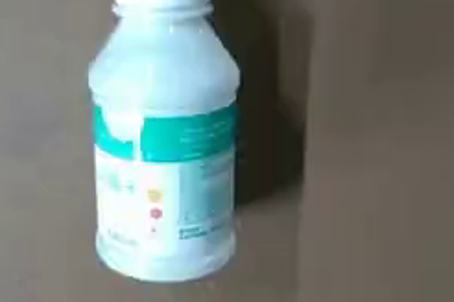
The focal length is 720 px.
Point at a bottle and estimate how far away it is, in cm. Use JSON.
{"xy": [165, 76], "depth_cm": 20.2}
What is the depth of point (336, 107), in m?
0.240
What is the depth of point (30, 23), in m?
0.246
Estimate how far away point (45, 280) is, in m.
0.278
